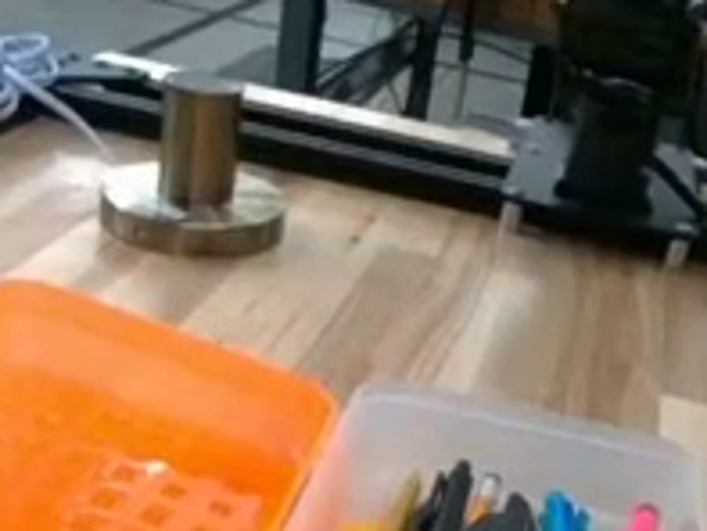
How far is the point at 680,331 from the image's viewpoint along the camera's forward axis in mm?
619

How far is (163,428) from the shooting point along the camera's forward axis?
1.488ft

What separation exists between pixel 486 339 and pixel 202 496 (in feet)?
0.666

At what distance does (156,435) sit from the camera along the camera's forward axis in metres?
0.449

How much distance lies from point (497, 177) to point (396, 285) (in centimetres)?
18.0

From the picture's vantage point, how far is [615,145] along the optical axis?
71.7 cm

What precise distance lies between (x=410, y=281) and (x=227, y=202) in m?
0.108

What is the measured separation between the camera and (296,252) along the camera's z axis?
65.2cm

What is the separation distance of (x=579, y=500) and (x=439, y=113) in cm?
273.2

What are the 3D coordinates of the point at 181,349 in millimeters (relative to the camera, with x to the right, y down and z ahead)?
(-63, 33, 461)

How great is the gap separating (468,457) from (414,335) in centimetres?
13.1

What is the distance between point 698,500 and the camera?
1.319 feet

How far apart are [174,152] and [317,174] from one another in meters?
0.147

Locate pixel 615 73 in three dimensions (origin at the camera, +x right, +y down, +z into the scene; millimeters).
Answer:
(159, -116, 700)

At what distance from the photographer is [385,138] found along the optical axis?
0.809 m

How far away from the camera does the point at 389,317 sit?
58.7 centimetres

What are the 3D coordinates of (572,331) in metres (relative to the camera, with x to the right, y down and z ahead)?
(0.115, 0.034, 0.601)

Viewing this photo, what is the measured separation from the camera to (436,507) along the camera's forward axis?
41.1cm
